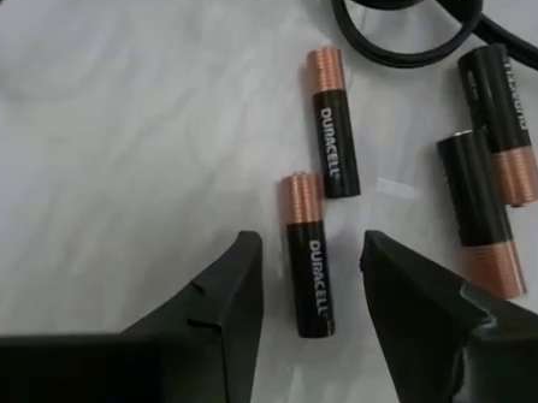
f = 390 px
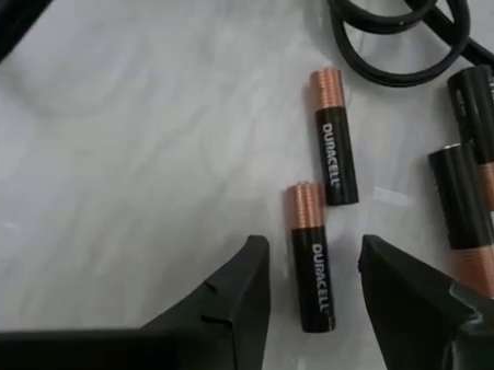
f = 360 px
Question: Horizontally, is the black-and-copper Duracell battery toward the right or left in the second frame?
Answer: Right.

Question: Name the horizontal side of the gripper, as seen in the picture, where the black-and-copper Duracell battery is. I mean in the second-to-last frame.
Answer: Right.

